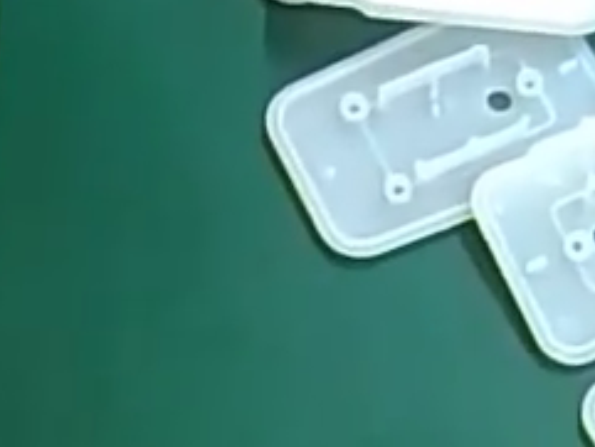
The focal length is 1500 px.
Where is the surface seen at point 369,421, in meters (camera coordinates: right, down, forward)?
(0.014, 0.038, 0.284)

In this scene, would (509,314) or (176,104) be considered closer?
(509,314)

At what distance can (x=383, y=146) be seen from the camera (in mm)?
307

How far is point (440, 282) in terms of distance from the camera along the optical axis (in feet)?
0.97

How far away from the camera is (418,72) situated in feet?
1.02

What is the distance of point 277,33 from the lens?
1.054 feet

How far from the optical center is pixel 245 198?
0.31 m

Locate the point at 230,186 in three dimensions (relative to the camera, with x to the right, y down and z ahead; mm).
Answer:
(-14, -8, 311)

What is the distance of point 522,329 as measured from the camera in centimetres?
29.0

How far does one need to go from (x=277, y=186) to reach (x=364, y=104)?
24mm

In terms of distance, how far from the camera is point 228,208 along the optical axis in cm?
30.9

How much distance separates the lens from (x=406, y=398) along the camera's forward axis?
0.29 meters

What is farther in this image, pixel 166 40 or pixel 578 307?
pixel 166 40

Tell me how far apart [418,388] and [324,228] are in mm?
39

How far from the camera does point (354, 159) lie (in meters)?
0.31

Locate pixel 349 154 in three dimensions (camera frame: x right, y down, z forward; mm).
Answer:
(11, -14, 306)

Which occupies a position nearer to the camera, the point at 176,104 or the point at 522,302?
the point at 522,302

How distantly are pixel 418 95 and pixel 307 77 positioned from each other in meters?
0.02

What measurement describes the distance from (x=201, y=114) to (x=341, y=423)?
7.5 cm

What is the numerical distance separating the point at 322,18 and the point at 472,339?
76mm
